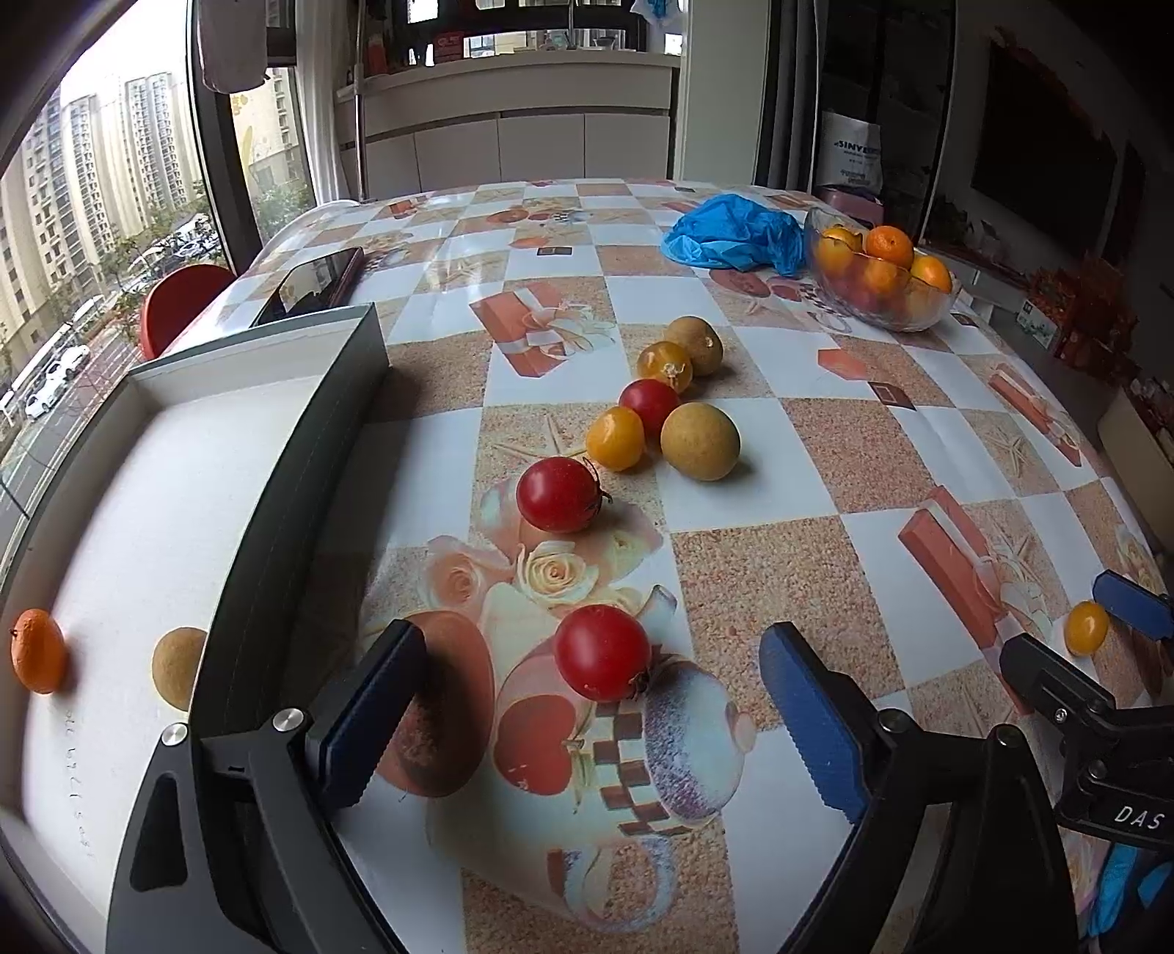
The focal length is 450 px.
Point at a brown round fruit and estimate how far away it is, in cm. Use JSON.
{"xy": [700, 442], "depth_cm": 14.2}
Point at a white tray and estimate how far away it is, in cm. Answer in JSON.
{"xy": [308, 456], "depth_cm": 12.6}
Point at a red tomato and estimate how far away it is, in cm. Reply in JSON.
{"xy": [602, 652], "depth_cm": 9.9}
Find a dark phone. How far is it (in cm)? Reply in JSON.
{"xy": [312, 287], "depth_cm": 27.2}
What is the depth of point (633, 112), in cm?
109.0
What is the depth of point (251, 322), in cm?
25.9
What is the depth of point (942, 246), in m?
1.561
